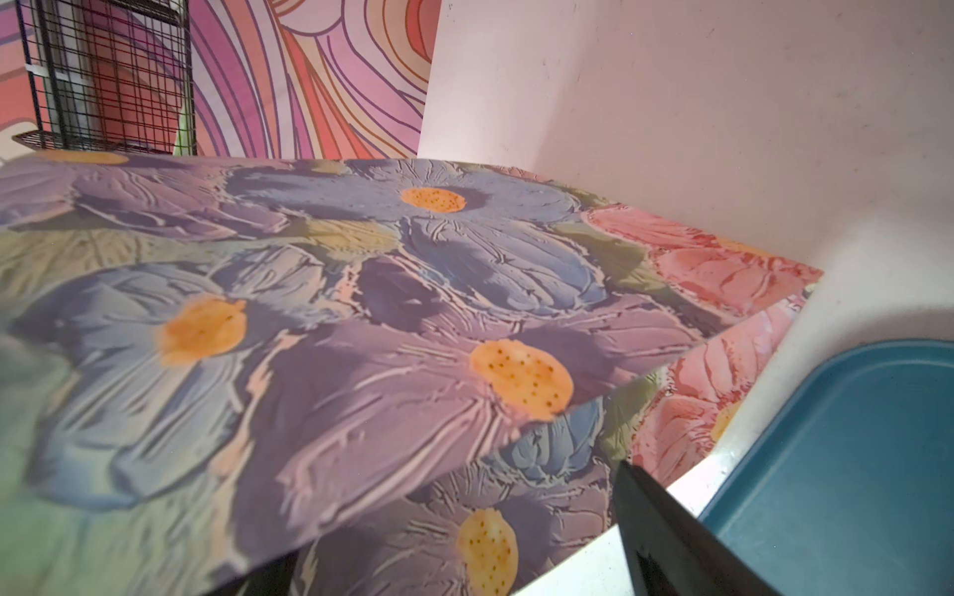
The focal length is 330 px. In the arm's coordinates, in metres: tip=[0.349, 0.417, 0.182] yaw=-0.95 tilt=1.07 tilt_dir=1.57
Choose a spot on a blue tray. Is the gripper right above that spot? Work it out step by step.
Blue tray: pixel (833, 507)
Going straight down, the gripper lands at: (708, 411)
Gap right in the picture ~ 0.046 m
Gap up in the picture ~ -0.029 m
Picture right, in the arm's axes = (cos(yaw), sin(yaw)) = (cos(-0.95), sin(-0.95)) = (0.582, -0.813)
Picture up, in the arm's axes = (-sin(yaw), cos(yaw)) = (0.813, 0.582)
Move = gap right * picture right + gap up * picture up = 0.046 * (0.582, -0.813) + (-0.029) * (0.813, 0.582) = (0.003, -0.054) m
New position = tip + move = (0.349, 0.417) + (0.003, -0.054) = (0.352, 0.363) m
Distance to move = sqrt(0.003**2 + (-0.054)**2) = 0.054 m
Lined up (within 0.02 m)? 0.054 >= 0.02, so no
